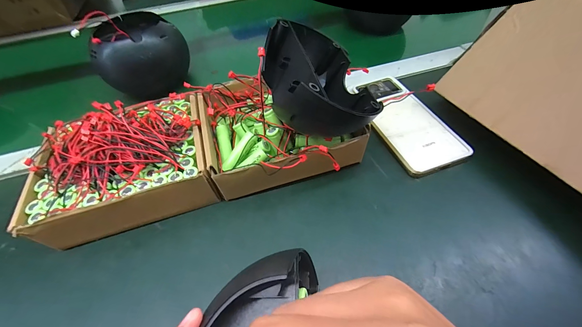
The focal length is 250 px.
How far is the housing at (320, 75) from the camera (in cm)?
24.4
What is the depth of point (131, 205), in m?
0.222
